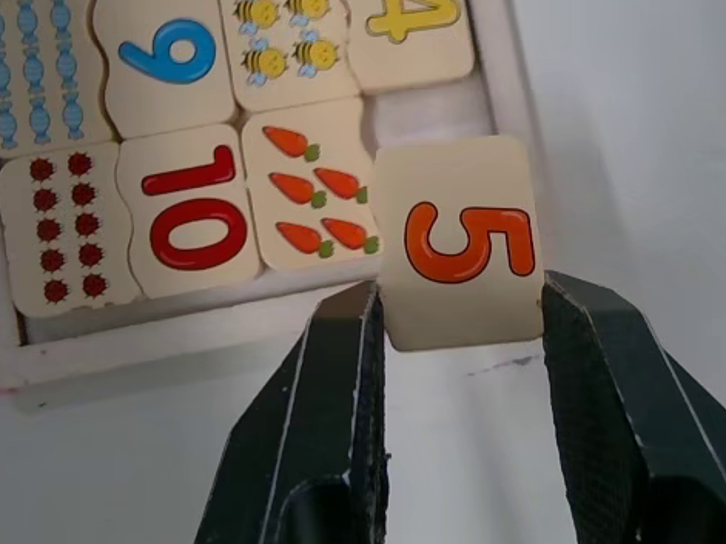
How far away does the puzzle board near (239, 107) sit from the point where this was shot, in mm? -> 136
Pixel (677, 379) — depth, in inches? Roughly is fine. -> 3
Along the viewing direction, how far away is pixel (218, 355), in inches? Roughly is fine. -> 5
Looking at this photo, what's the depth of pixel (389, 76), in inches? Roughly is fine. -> 5
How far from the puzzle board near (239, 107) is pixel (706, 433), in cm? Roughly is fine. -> 11
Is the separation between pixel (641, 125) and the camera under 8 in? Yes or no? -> Yes
